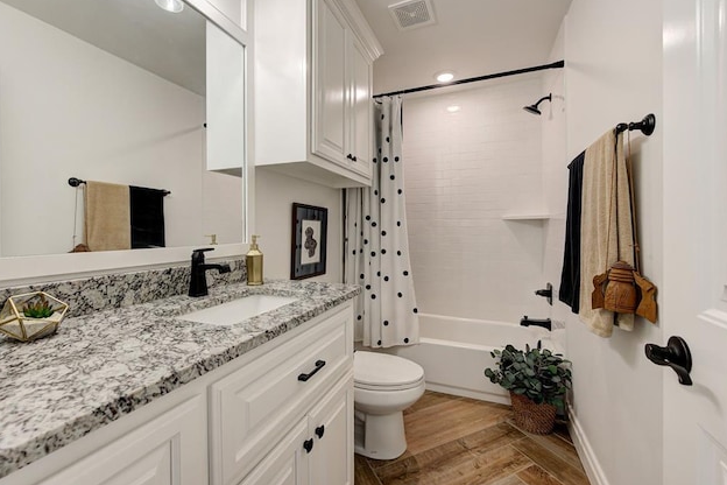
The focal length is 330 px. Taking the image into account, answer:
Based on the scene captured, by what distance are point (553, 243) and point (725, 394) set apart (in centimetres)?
195

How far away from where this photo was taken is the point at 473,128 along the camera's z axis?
286 cm

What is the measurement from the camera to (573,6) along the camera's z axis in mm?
1757

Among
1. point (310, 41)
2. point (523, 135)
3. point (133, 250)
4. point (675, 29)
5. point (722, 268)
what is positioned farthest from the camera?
point (523, 135)

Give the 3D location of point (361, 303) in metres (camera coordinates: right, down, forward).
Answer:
(-0.01, 0.46, 2.46)

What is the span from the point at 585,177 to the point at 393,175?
1227 mm

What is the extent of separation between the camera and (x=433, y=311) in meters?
3.02

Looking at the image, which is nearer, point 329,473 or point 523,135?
point 329,473

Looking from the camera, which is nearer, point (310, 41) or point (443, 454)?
point (310, 41)

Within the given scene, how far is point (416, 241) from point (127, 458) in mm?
2734

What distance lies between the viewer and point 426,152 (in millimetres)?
3022

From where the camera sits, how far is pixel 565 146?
197 cm

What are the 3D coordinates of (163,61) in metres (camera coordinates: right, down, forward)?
(-0.72, -0.65, 1.17)

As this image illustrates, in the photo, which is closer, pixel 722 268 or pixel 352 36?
pixel 722 268

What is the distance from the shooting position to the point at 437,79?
2.66 meters

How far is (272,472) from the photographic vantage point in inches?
32.6

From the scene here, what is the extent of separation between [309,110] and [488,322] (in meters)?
2.28

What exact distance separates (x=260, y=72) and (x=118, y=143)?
73 centimetres

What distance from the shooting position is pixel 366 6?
5.84 feet

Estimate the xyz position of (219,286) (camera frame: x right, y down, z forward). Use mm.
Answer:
(-596, 180, 1346)

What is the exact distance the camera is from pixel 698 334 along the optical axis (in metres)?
0.53

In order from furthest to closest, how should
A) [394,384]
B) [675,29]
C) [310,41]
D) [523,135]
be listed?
[523,135]
[394,384]
[310,41]
[675,29]

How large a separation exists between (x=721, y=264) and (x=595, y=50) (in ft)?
4.70
